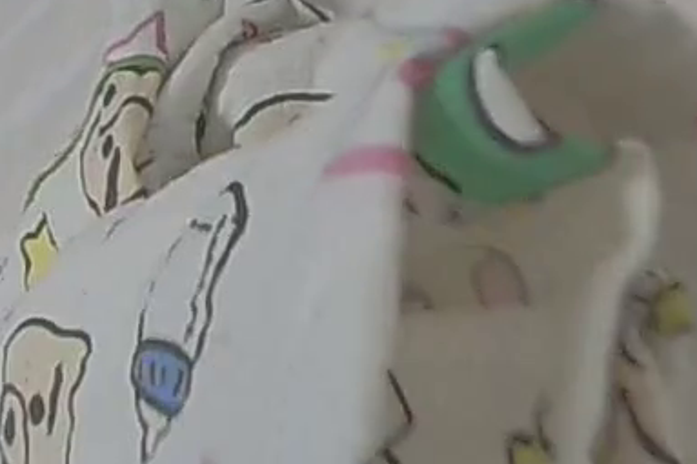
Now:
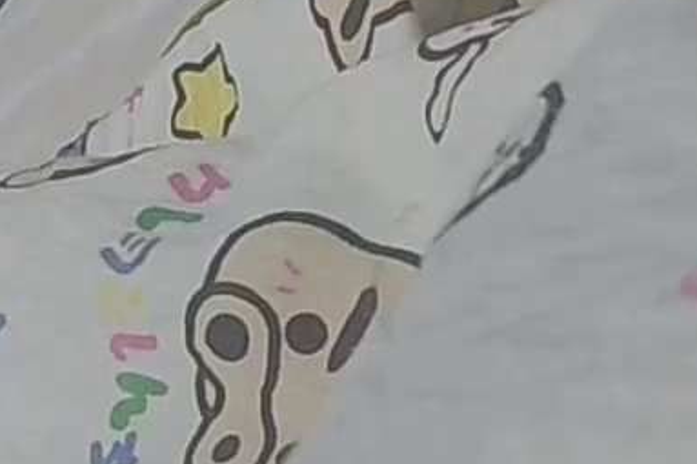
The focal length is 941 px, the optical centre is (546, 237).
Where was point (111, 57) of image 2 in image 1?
[20, 141]
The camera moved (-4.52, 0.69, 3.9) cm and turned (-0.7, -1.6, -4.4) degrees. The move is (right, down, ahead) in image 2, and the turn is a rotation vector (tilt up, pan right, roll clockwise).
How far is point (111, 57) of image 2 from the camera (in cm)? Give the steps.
In image 1: (20, 141)
Lens distortion: too large to triangulate
Depth ≈ 35.0 cm
